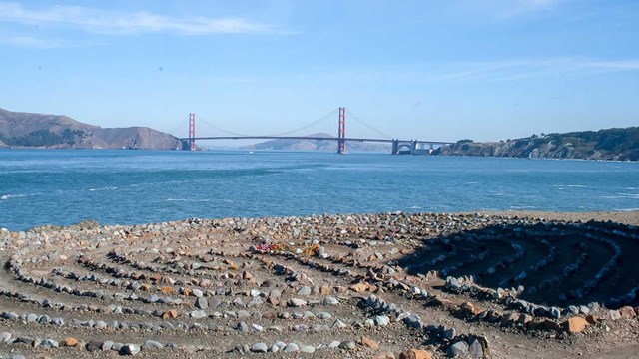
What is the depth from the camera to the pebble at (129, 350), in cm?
851.2
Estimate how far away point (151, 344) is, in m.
8.727
